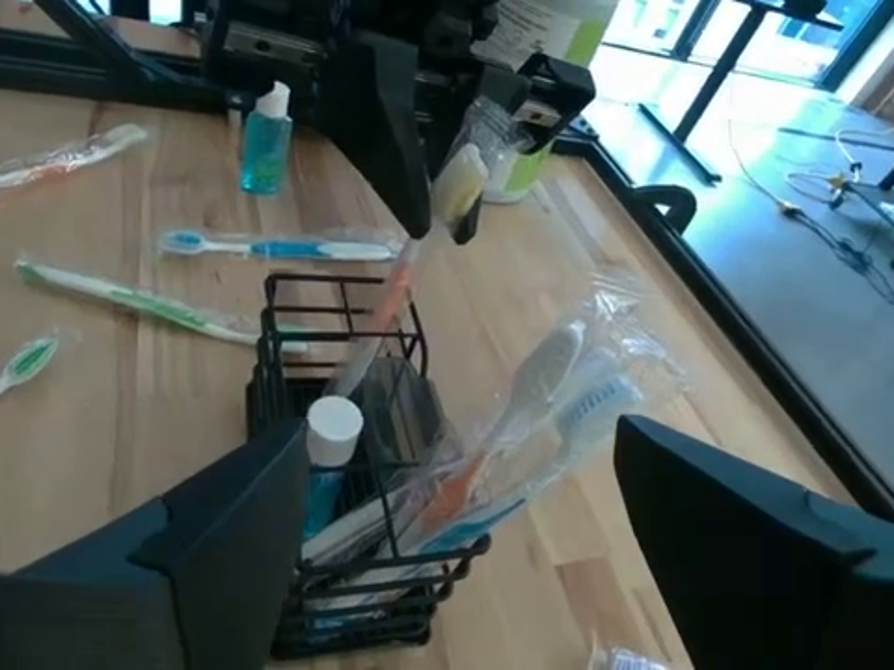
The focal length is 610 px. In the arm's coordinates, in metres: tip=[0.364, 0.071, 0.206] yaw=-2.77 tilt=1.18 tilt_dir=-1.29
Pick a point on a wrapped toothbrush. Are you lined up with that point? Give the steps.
Wrapped toothbrush: pixel (457, 187)
Where the gripper would land if lowered vertically: below the picture
Gap right in the picture ~ 0.014 m
Gap up in the picture ~ 0.151 m
Picture right, in the arm's axes = (cos(yaw), sin(yaw)) = (cos(-2.77), sin(-2.77)) = (-0.932, -0.363)
Picture up, in the arm's axes = (-sin(yaw), cos(yaw)) = (0.363, -0.932)
Move = gap right * picture right + gap up * picture up = 0.014 * (-0.932, -0.363) + 0.151 * (0.363, -0.932) = (0.042, -0.146) m
Target = tip + move = (0.364, 0.071) + (0.042, -0.146) = (0.406, -0.075) m
Distance to move = sqrt(0.042**2 + (-0.146)**2) = 0.152 m
Lined up (within 0.02 m)? 0.152 >= 0.02, so no
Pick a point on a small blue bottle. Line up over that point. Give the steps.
Small blue bottle: pixel (265, 151)
Where the gripper would land if lowered vertically: below the picture
Gap right in the picture ~ -0.099 m
Gap up in the picture ~ 0.382 m
Picture right, in the arm's axes = (cos(yaw), sin(yaw)) = (cos(-2.77), sin(-2.77)) = (-0.932, -0.363)
Picture up, in the arm's axes = (-sin(yaw), cos(yaw)) = (0.363, -0.932)
Move = gap right * picture right + gap up * picture up = -0.099 * (-0.932, -0.363) + 0.382 * (0.363, -0.932) = (0.231, -0.320) m
Target = tip + move = (0.364, 0.071) + (0.231, -0.320) = (0.595, -0.249) m
Distance to move = sqrt(0.231**2 + (-0.320)**2) = 0.395 m
Lined up already (within 0.02 m)? 0.395 >= 0.02, so no
